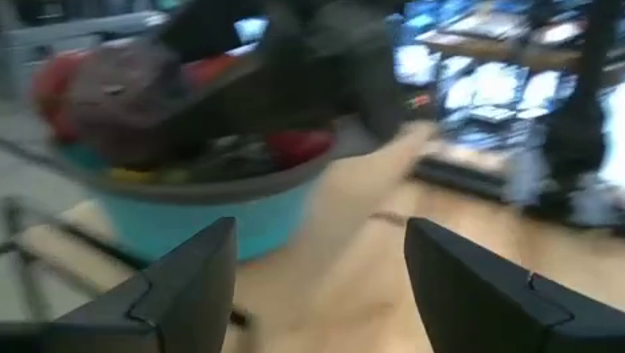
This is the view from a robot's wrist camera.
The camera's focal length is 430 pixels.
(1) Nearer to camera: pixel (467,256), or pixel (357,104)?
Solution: Pixel (467,256).
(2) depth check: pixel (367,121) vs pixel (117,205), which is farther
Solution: Pixel (117,205).
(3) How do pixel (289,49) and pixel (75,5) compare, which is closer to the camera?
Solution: Pixel (289,49).
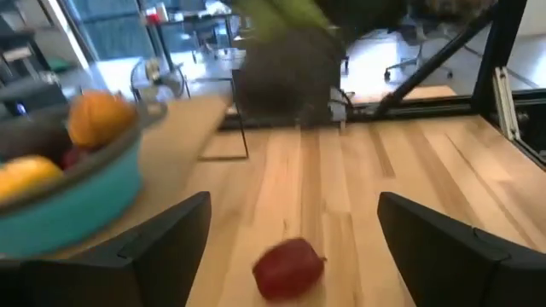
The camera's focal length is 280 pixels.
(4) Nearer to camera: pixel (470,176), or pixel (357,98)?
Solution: Pixel (470,176).
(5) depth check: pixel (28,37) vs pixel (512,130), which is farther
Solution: Pixel (28,37).
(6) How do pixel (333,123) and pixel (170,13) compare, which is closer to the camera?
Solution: Pixel (333,123).
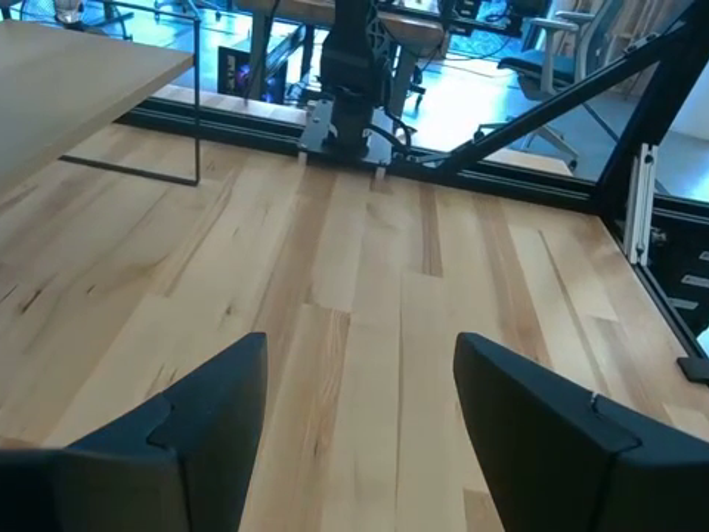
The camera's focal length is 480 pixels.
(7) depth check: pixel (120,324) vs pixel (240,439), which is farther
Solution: Pixel (120,324).
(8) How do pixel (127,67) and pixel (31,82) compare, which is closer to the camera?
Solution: Pixel (31,82).
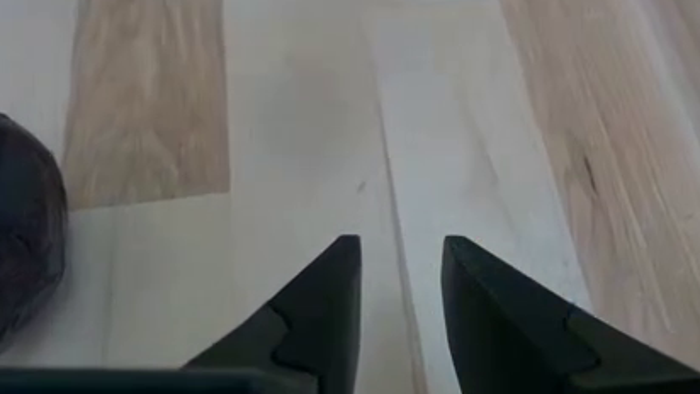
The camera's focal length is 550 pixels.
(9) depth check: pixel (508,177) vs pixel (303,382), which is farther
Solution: Pixel (508,177).
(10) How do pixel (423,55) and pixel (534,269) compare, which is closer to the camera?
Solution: Pixel (534,269).
